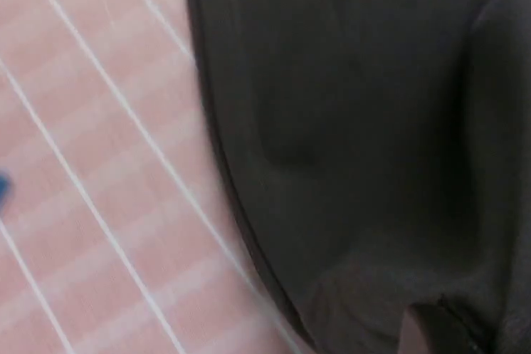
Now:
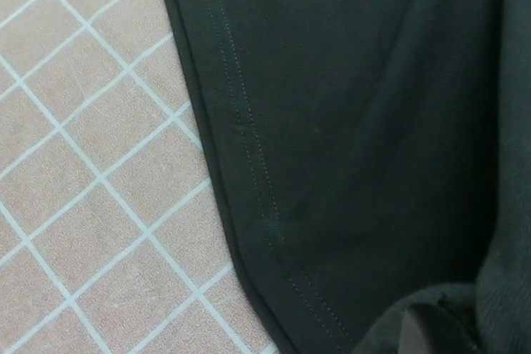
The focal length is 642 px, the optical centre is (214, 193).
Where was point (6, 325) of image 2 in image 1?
[23, 200]
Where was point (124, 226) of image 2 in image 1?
[130, 130]
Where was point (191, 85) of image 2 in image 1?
[200, 19]
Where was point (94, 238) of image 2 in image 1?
[103, 137]
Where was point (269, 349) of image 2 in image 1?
[238, 240]
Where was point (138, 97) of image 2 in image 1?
[153, 24]
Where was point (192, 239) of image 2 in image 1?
[186, 147]
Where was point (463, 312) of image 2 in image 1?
on the gripper
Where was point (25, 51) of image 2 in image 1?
out of view
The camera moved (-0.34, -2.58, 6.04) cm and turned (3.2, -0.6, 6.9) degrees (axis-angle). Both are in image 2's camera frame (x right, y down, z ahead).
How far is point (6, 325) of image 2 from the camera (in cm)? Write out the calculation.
Match in image 1: (23, 200)
Lens distortion: small
With the camera's turn undone = (23, 200) rotated by (-3.2, 0.6, -6.9) degrees = (34, 258)
Disparity in y = 258 - 325 = -67 px
Pixels from centre = 258 - 193 = 65 px
Depth = (focal length * move down - pixels from centre * move ahead) / disparity = (642 * (-2.58) - 65 * 6.04) / (-67) = (-1656.36 - 392.6) / (-67) = -2048.96 / (-67) = 30.6 cm
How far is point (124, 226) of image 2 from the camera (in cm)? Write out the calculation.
Match in image 1: (130, 130)
Lens distortion: small
With the camera's turn undone = (130, 130) rotated by (-3.2, 0.6, -6.9) degrees = (132, 176)
Disparity in y = 176 - 226 = -50 px
Pixels from centre = 176 - 193 = -17 px
Depth = (focal length * move down - pixels from centre * move ahead) / disparity = (642 * (-2.58) - (-17) * 6.04) / (-50) = (-1656.36 - (-102.68)) / (-50) = -1553.68 / (-50) = 31.1 cm
